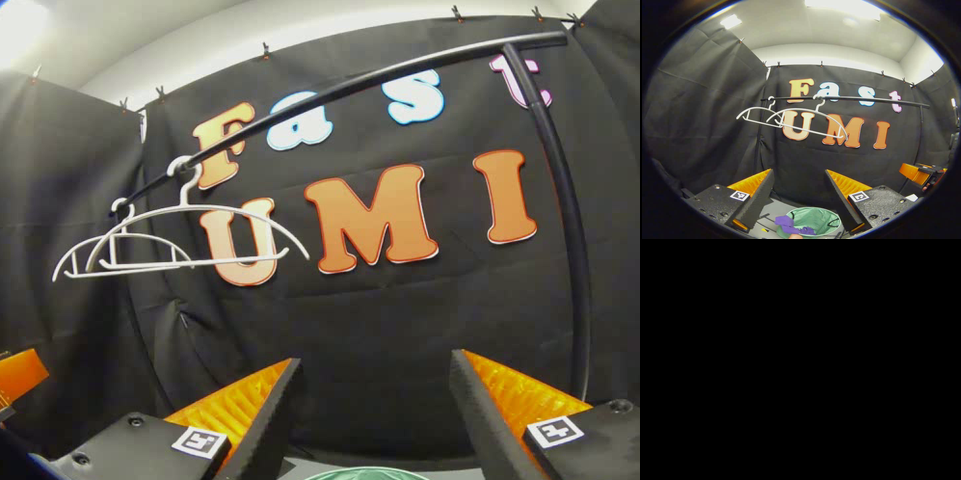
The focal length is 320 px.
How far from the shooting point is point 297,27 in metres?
1.552

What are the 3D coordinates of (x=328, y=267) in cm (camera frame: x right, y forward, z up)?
(2.5, 98.5, -10.0)

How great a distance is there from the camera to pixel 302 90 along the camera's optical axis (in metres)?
1.034

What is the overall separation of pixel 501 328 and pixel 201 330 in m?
1.139

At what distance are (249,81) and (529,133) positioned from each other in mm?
1099

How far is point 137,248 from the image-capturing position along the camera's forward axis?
1108mm

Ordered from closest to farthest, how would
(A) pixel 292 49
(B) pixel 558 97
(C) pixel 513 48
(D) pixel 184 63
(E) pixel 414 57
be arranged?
(C) pixel 513 48 → (B) pixel 558 97 → (E) pixel 414 57 → (A) pixel 292 49 → (D) pixel 184 63

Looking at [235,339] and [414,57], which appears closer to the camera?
[414,57]

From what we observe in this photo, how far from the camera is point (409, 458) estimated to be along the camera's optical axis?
0.888m

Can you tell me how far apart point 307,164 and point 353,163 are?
0.160 metres

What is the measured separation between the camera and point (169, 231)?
1.224 meters

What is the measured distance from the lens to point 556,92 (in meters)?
0.715

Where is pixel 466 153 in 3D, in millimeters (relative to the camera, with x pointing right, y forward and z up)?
(437, 831, 298)

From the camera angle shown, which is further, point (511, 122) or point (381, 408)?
point (381, 408)

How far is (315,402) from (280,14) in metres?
2.525

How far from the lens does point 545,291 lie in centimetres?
75.5

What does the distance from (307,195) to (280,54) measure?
0.745 meters

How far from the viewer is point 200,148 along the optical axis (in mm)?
1192

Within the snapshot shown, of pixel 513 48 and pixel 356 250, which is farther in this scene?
pixel 356 250

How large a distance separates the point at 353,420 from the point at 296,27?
7.813ft

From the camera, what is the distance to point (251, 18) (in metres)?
1.678

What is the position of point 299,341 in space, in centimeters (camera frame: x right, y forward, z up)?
(-8.1, 103.7, -39.9)

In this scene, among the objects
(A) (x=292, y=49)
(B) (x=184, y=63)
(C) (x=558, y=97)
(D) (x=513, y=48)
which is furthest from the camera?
(B) (x=184, y=63)
